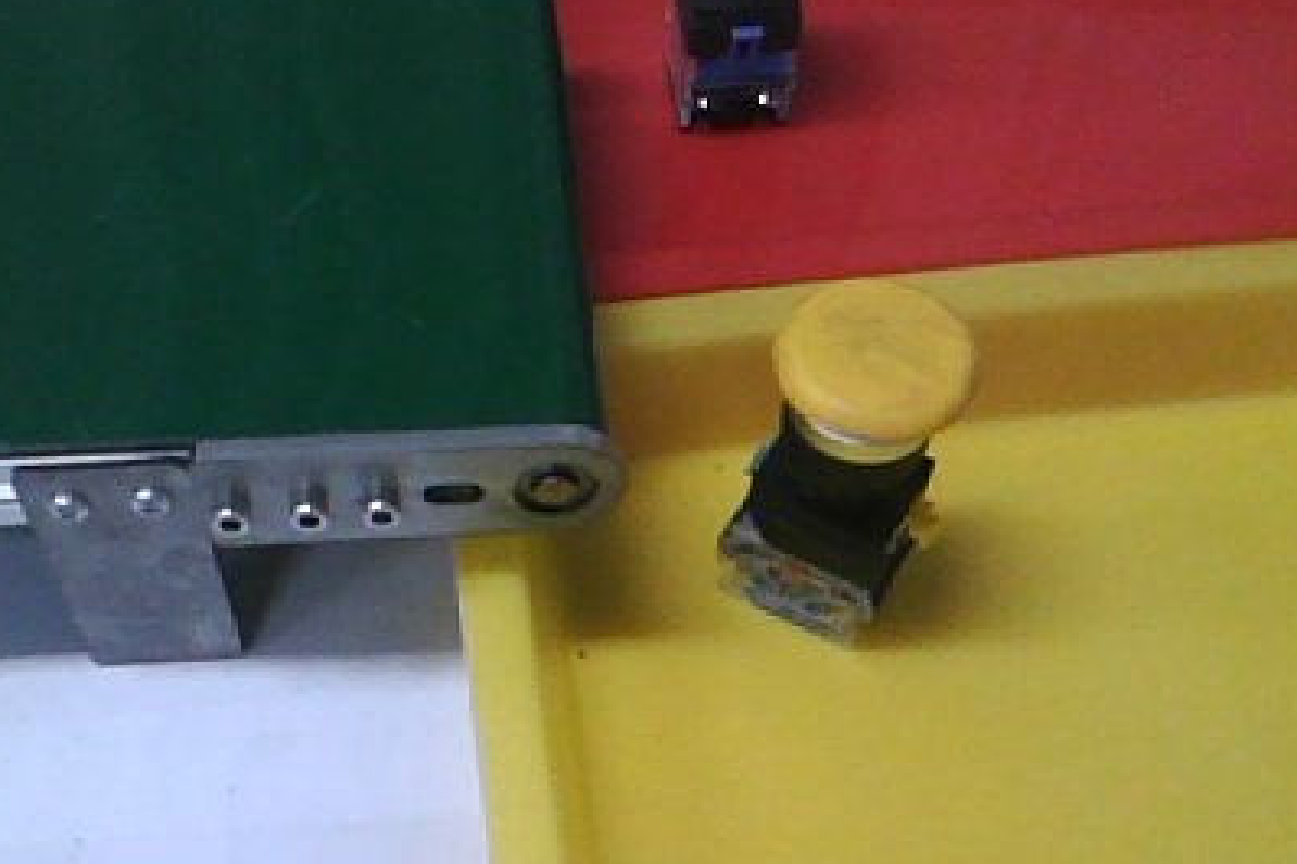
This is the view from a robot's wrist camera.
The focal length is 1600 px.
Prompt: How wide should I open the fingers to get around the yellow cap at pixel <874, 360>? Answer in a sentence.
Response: Side to side, the width of the yellow cap at pixel <874, 360> is about 0.035 meters.

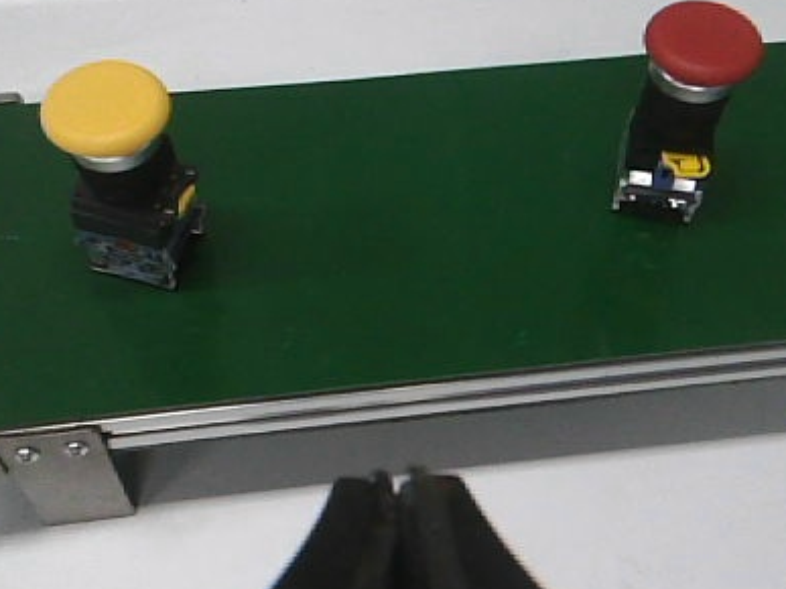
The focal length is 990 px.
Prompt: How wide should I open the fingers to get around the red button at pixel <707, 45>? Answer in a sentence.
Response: Side to side, the width of the red button at pixel <707, 45> is about 0.037 meters.

